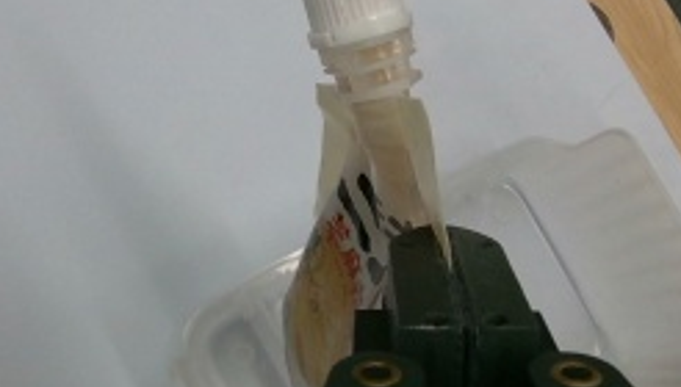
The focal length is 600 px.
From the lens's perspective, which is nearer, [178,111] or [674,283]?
[674,283]

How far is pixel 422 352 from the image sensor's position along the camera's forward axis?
2.96 inches

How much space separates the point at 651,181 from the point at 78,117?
0.292 metres

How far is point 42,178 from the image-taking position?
1.027 feet

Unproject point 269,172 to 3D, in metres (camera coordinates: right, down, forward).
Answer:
(-0.038, -0.011, 0.337)

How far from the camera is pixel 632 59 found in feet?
1.433

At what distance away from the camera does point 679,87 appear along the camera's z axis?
0.439 metres

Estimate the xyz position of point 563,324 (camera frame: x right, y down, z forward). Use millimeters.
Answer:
(133, 78, 344)

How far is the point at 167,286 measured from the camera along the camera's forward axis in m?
0.309

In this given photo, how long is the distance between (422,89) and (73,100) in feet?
0.636

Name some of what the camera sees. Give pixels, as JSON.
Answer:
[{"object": "spouted pouch", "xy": [372, 203]}, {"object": "clear plastic tray", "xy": [615, 250]}]

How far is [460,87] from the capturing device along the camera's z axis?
37.7 cm

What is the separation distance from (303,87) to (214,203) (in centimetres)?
8.6

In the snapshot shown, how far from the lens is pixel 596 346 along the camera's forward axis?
0.342 m

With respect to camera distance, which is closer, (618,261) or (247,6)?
(618,261)

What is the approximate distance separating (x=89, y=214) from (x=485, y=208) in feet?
0.713

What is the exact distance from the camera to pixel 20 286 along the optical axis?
11.67 inches

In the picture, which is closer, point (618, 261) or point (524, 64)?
point (618, 261)
